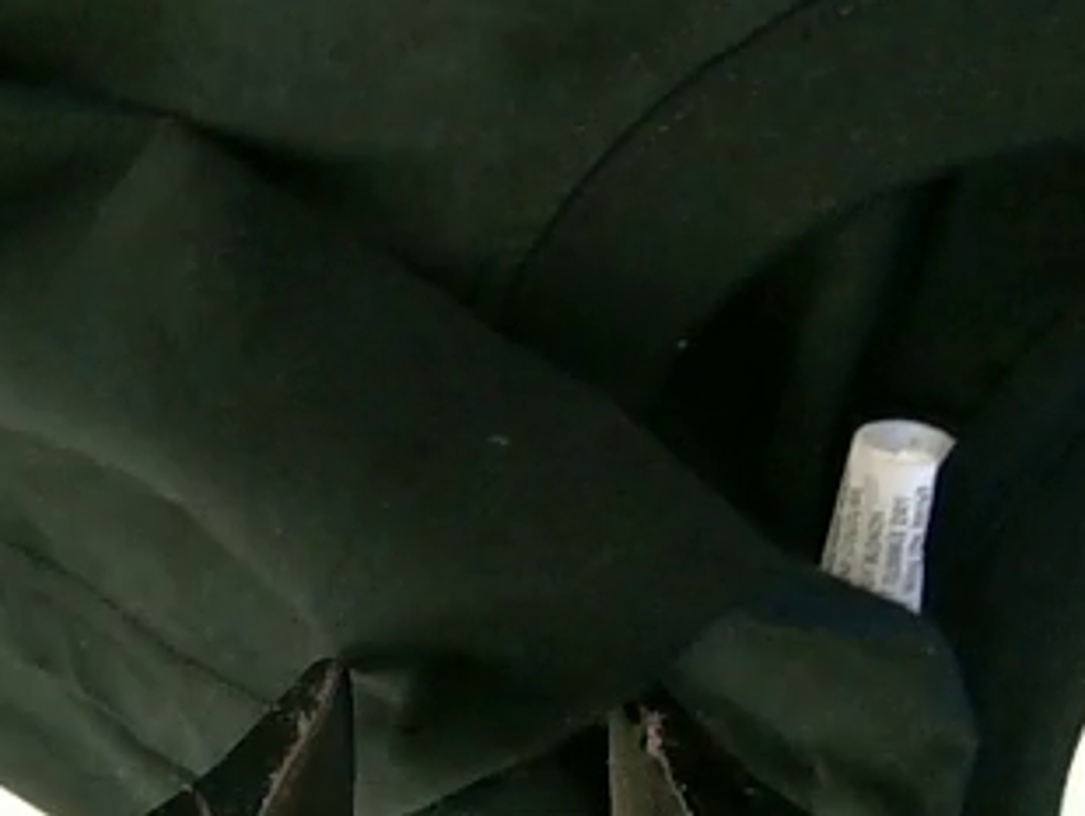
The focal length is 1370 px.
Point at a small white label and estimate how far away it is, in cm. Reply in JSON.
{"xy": [887, 513], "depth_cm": 15.8}
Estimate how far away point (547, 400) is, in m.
0.157
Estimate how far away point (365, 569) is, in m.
0.157
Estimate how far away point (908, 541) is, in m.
0.158
